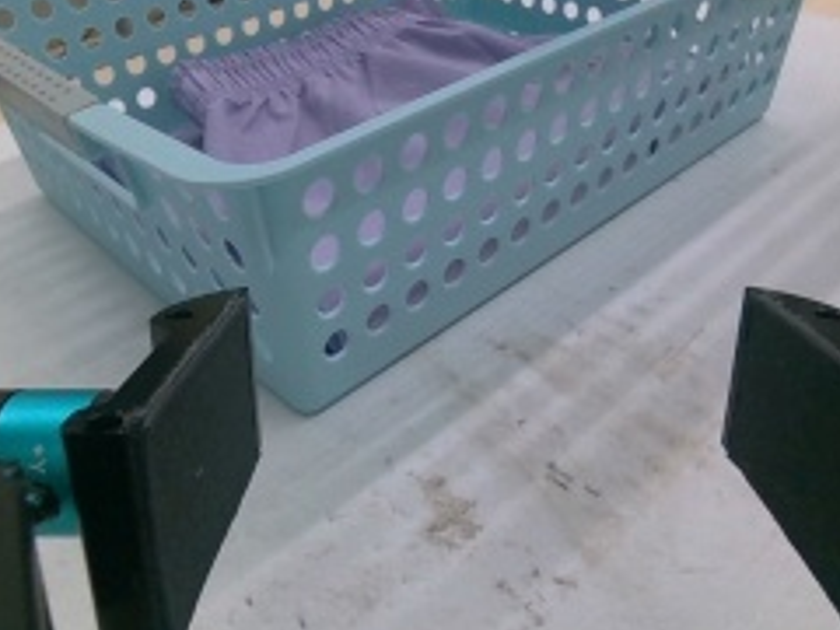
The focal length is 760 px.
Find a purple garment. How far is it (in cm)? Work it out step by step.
Location: (341, 71)
Edge pixels: (199, 119), (498, 32)
Span in the image = √((498 - 199)² + (119 - 32)²) = 311 px
Physical span ≈ 14.3 cm
Distance from the camera = focal length × physical span / span in the image = 760 × 14.3 / 311 = 34.9 cm
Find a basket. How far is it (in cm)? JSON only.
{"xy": [421, 211], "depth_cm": 20.6}
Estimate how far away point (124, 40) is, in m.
0.323
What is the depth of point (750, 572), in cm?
17.7
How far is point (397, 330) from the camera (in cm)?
22.6
